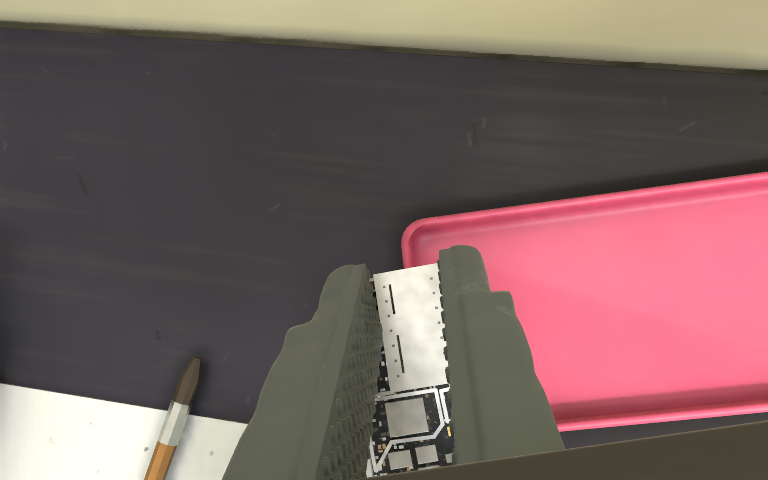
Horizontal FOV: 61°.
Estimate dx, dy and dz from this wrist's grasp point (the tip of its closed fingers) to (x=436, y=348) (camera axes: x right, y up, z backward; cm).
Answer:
(0.8, -1.5, 0.0)

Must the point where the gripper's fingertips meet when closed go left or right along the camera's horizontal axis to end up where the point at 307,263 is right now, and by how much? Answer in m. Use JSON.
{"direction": "left", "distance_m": 0.037}

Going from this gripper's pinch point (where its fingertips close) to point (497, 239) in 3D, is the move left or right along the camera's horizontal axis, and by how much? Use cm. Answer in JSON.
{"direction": "right", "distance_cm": 3.4}

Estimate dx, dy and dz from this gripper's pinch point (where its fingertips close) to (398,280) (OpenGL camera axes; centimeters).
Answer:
(-0.3, 0.4, -0.6)

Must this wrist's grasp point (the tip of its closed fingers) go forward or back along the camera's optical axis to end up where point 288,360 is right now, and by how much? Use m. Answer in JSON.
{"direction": "back", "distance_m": 0.053}

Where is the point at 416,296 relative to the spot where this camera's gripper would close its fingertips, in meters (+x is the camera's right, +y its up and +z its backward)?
(0.002, -0.001, -0.004)

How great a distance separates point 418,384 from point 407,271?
0.107 feet

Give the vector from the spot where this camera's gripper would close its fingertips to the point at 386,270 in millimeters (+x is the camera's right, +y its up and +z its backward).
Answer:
(-6, 4, -59)

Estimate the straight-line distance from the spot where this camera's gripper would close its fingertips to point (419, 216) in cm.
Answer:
6.6

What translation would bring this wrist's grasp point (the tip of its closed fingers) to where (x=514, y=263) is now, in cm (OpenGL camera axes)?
(4.0, 0.7, -5.0)

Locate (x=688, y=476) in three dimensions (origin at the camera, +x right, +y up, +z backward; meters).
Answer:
(0.030, -0.023, -0.064)

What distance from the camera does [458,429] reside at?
98 millimetres

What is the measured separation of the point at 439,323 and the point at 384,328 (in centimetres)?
1.6

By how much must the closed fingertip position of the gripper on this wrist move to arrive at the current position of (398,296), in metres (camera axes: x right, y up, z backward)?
(-0.003, -0.001, -0.005)

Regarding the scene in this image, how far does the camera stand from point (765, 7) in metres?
0.21

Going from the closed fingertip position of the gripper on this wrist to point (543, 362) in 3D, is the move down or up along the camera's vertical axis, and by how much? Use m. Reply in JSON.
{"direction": "down", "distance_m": 0.027}

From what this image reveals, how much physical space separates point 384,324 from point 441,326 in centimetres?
1.7

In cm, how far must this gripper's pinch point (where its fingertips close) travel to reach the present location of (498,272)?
6.1

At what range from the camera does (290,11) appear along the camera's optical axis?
0.849 feet

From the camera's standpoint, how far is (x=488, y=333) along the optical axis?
12.4cm
